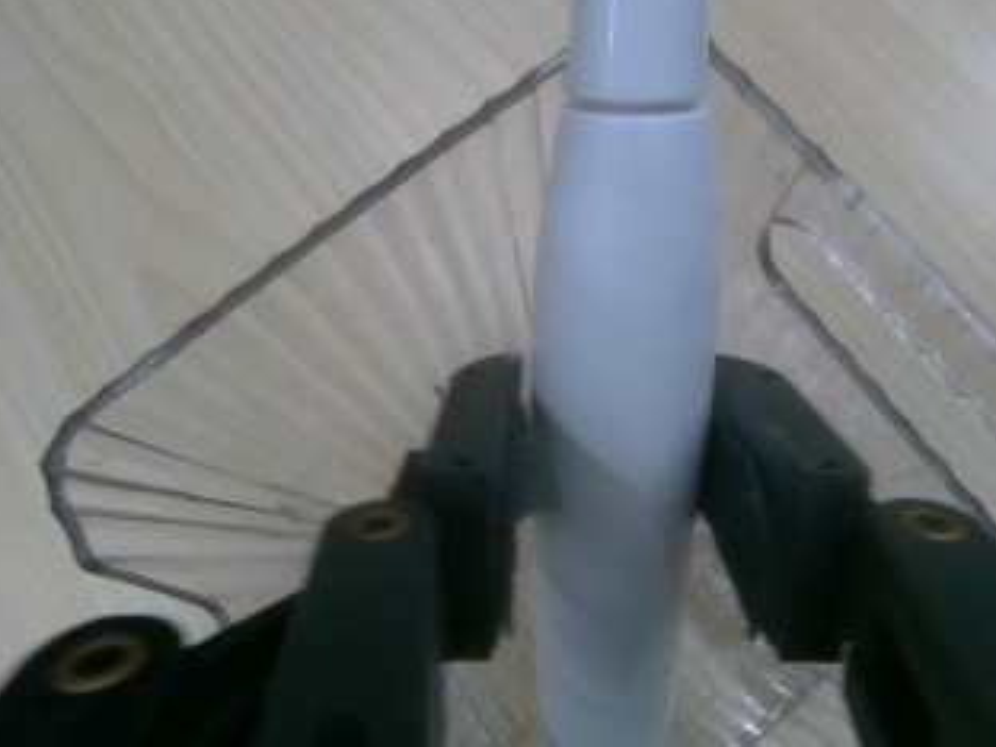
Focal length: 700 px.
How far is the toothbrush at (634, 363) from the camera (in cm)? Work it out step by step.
Actual span: about 2.2 cm
Endpoints: (531, 359), (710, 367)
Apparent span = sqrt((710 - 531)^2 + (367 - 359)^2) = 179 px
Depth = focal length * actual span / apparent span = 700 * 2.2 / 179 = 8.6 cm
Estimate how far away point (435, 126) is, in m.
0.212
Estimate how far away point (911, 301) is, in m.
0.194
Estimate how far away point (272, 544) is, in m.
0.178
